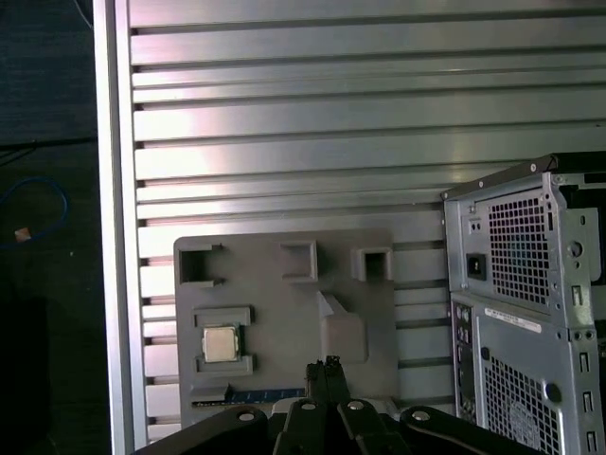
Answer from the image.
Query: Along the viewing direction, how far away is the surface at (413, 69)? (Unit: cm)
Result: 39.3 cm
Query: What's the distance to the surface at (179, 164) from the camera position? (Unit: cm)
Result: 38.3 cm
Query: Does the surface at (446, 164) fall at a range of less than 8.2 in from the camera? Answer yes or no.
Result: no
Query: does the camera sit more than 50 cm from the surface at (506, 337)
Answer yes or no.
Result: no
